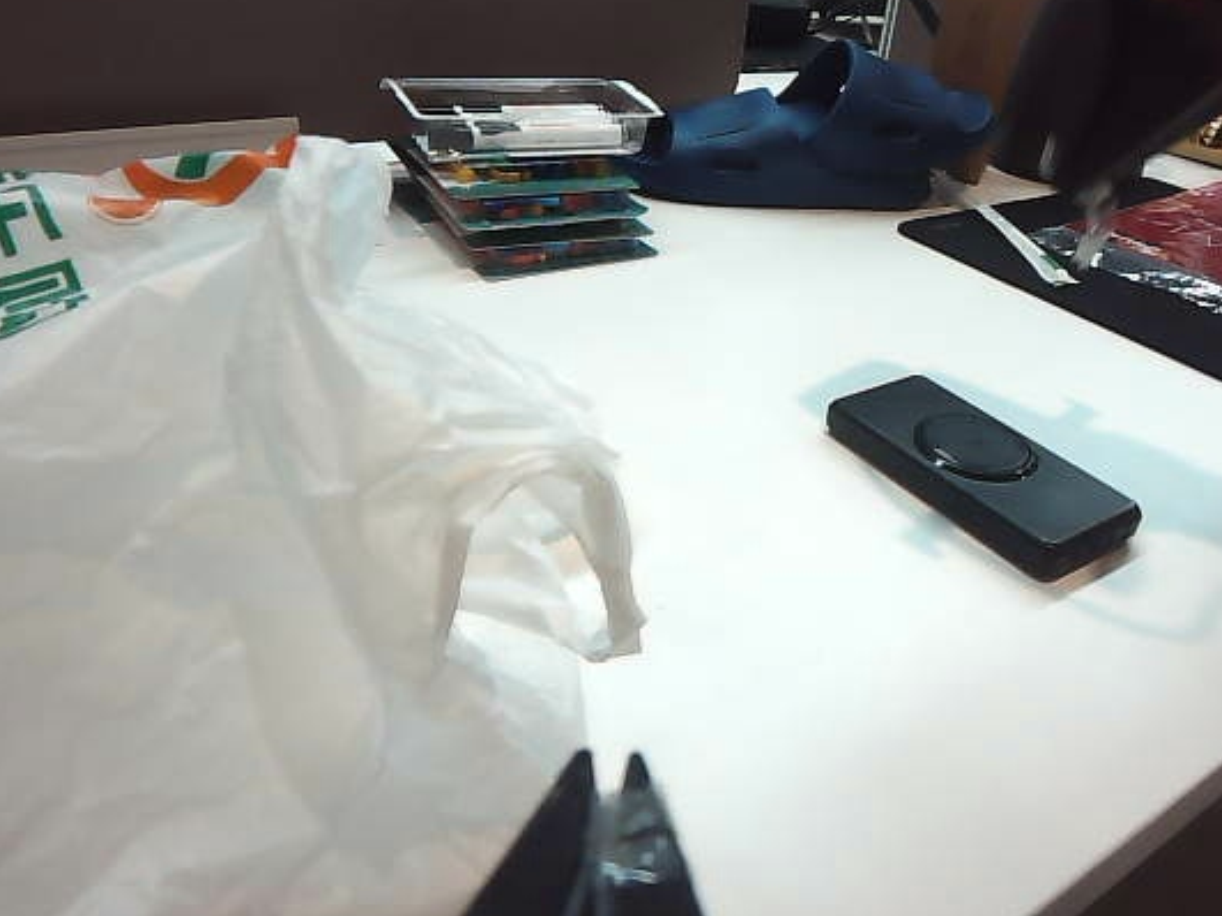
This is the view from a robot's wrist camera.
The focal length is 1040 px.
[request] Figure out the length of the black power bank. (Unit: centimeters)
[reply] 14.3 cm
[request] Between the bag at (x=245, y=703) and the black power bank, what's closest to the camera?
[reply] The bag
